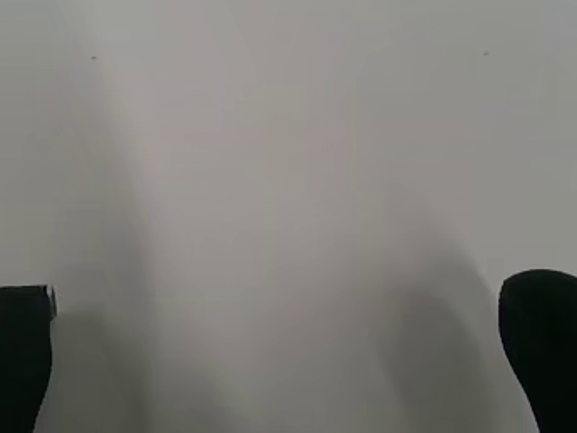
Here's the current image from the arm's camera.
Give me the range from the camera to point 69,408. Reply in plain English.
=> It's roughly 9.2 centimeters from the lens.
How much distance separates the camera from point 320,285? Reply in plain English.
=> It's 11.0 centimeters away.
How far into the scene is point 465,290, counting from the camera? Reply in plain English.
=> About 11.4 centimeters.
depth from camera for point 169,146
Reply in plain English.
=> Point 169,146 sits about 11.7 centimeters away.
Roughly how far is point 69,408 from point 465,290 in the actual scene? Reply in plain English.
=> It comes to 6.7 centimeters.
